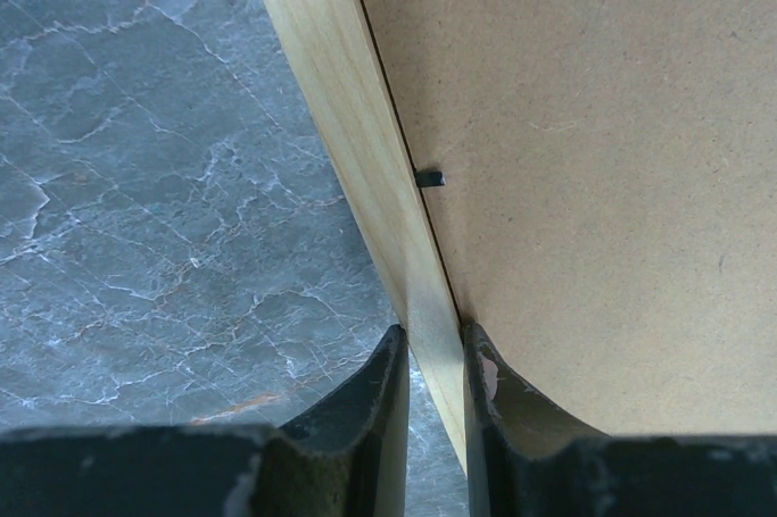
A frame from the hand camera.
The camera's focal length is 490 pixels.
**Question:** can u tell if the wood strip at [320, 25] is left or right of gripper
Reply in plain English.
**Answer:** Left, as far as I can tell.

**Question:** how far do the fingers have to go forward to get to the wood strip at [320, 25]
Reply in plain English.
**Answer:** 17 millimetres forward.

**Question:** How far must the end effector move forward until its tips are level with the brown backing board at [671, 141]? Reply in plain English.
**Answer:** It's 17 millimetres.

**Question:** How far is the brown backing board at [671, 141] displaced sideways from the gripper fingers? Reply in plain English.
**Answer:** 56 millimetres right, more or less.

